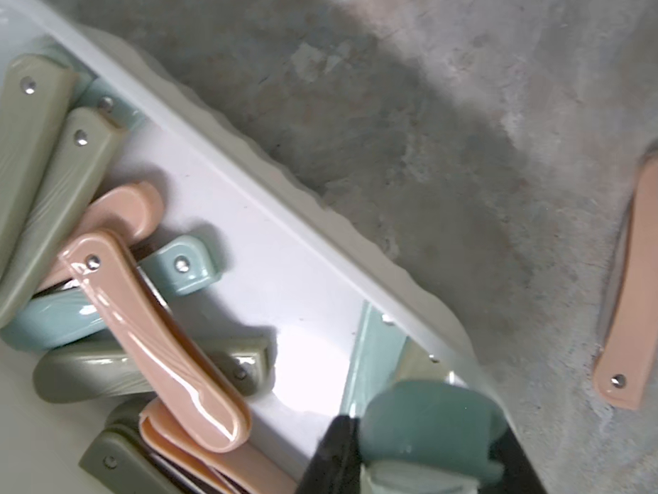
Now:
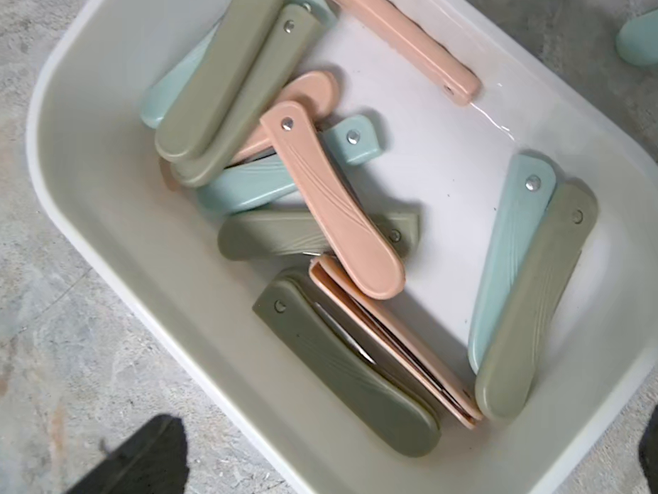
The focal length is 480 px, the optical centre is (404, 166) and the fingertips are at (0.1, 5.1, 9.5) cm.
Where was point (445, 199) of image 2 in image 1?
[298, 323]
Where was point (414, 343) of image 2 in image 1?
[264, 492]
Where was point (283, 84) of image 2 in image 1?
[88, 202]
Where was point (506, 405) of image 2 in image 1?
out of view
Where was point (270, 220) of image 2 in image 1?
[93, 360]
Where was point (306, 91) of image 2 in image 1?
[117, 211]
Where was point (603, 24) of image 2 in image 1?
[475, 123]
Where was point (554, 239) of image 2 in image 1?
[412, 379]
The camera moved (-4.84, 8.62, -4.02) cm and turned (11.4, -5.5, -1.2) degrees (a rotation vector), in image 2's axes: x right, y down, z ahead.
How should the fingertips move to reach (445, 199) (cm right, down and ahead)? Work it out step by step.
Match in image 1: (298, 323)
Lens distortion: small
Corrected for the turn = (298, 323) rotated by (-11.4, 5.5, 1.2) degrees = (334, 432)
Shift in y = 432 - 199 = 233 px
Pixels from centre = 432 - 166 = 266 px
Depth = (focal length * move down - pixels from centre * move ahead) / shift = (480 * 8.62 - 266 * (-4.02)) / 233 = (4137.6 - (-1069.32)) / 233 = 5206.92 / 233 = 22.3 cm
Right of the camera = (x - centre x) * depth / focal length = (445 - 404) * 22.3 / 480 = 1.9 cm
Down from the camera = (y - centre y) * depth / focal length = (199 - 166) * 22.3 / 480 = 1.5 cm
From the fingertips = (right, down, depth) - fingertips = (1.9, 1.5, 22.3) - (0.1, 5.1, 9.5) = (1.8, -3.6, 12.8) cm
Between the fingers? no
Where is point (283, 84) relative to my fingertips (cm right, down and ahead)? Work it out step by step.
Match in image 1: (88, 202)
Lens distortion: small
Corrected for the turn = (88, 202) rotated by (-11.4, 5.5, 1.2) degrees = (140, 290)
Shift in y = 290 - 84 = 206 px
Pixels from centre = 290 - 166 = 124 px
Depth = (focal length * move down - pixels from centre * move ahead) / shift = (480 * 8.62 - 124 * (-4.02)) / 206 = (4137.6 - (-498.48)) / 206 = 4636.08 / 206 = 22.5 cm
Right of the camera: about -5.7 cm
Down from the camera: about -3.6 cm
From the fingertips = (right, down, depth) - fingertips = (-5.7, -3.6, 22.5) - (0.1, 5.1, 9.5) = (-5.8, -8.7, 13.0) cm
Between the fingers? no
